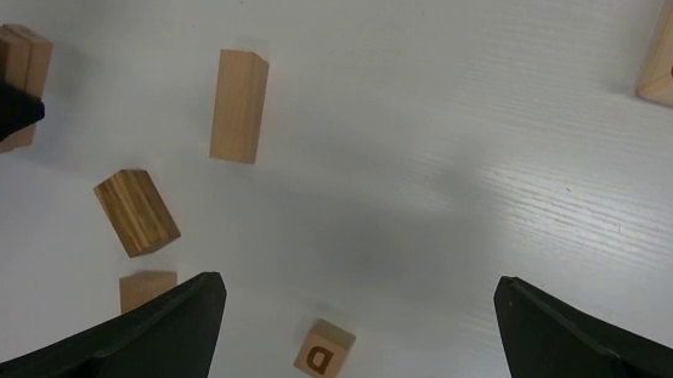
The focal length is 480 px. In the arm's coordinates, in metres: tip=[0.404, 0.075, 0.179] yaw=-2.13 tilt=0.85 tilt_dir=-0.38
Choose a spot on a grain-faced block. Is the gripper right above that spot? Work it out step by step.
Grain-faced block: pixel (135, 209)
Where the gripper would land: (413, 241)
Gap right in the image ~ -0.199 m
Gap up in the image ~ 0.024 m
Image right, in the arm's axes = (cos(yaw), sin(yaw)) = (cos(-2.13), sin(-2.13)) = (-0.531, -0.848)
Image up, in the arm's axes = (-sin(yaw), cos(yaw)) = (0.848, -0.531)
Move = gap right * image right + gap up * image up = -0.199 * (-0.531, -0.848) + 0.024 * (0.848, -0.531) = (0.126, 0.156) m
Target = tip + move = (0.404, 0.075) + (0.126, 0.156) = (0.530, 0.231) m
Length of the move = sqrt(0.126**2 + 0.156**2) = 0.201 m
Lined up (within 0.02 m)? 0.201 >= 0.02, so no
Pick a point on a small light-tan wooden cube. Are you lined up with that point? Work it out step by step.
Small light-tan wooden cube: pixel (139, 288)
Where the gripper would land: (413, 241)
Gap right in the image ~ -0.200 m
Gap up in the image ~ -0.034 m
Image right, in the arm's axes = (cos(yaw), sin(yaw)) = (cos(-2.13), sin(-2.13)) = (-0.531, -0.848)
Image up, in the arm's axes = (-sin(yaw), cos(yaw)) = (0.848, -0.531)
Move = gap right * image right + gap up * image up = -0.200 * (-0.531, -0.848) + (-0.034) * (0.848, -0.531) = (0.077, 0.188) m
Target = tip + move = (0.404, 0.075) + (0.077, 0.188) = (0.481, 0.263) m
Length of the move = sqrt(0.077**2 + 0.188**2) = 0.203 m
Lined up (within 0.02 m)? 0.203 >= 0.02, so no
